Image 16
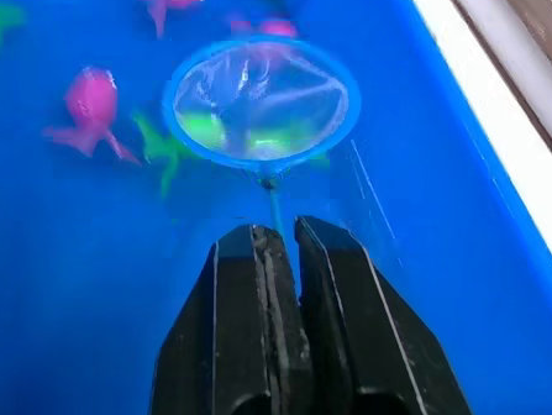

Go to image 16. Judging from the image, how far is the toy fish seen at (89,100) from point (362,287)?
Approximately 5.3 inches
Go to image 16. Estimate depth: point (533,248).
Approximately 6.0 inches
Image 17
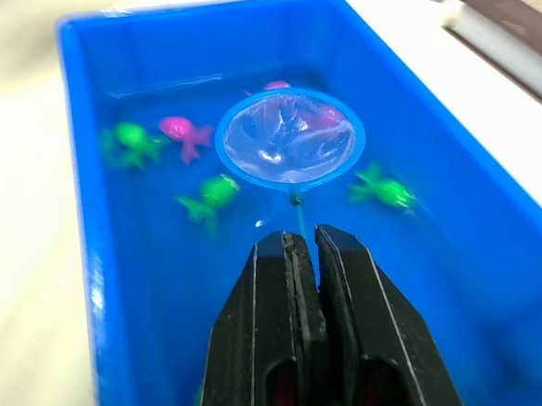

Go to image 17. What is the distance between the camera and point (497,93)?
Approximately 12.8 inches
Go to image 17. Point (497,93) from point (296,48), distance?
Approximately 7.5 inches
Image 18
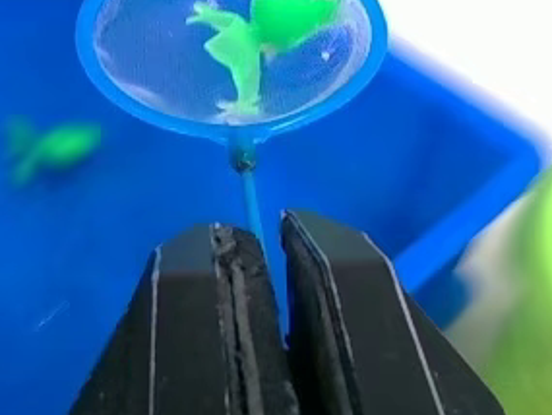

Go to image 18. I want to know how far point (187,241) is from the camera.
Approximately 3.2 inches
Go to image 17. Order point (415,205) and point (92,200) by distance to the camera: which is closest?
Point (92,200)
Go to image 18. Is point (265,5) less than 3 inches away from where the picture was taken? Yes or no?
No
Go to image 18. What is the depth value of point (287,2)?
Approximately 7.2 inches
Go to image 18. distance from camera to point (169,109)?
Approximately 6.8 inches
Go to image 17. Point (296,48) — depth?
Approximately 11.1 inches
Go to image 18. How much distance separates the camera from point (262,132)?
Approximately 6.7 inches
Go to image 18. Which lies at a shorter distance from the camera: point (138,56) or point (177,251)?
Point (177,251)
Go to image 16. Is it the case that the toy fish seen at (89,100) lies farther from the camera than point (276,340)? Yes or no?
Yes
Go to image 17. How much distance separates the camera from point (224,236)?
Approximately 7.9 inches
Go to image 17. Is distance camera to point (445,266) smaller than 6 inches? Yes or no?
No
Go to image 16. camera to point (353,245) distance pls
Approximately 3.1 inches
